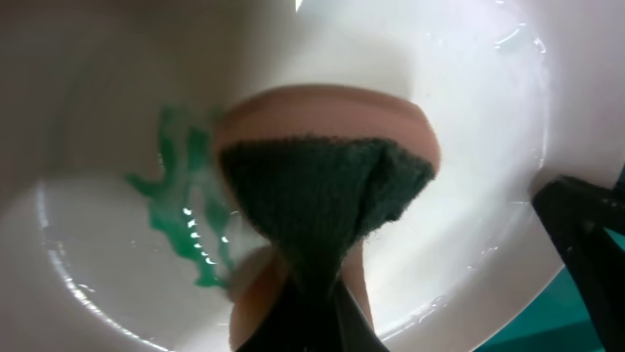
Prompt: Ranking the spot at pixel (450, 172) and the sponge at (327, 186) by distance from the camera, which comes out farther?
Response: Looks like the spot at pixel (450, 172).

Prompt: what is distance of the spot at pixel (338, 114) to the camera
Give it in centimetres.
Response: Approximately 8.1 cm.

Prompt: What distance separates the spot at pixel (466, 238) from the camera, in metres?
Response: About 0.132 m from the camera.

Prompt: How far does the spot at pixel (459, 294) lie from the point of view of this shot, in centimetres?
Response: Approximately 15.7 cm.

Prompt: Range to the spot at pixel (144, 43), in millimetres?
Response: Somewhere near 68 mm.

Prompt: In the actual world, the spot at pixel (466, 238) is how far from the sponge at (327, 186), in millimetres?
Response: roughly 89 mm

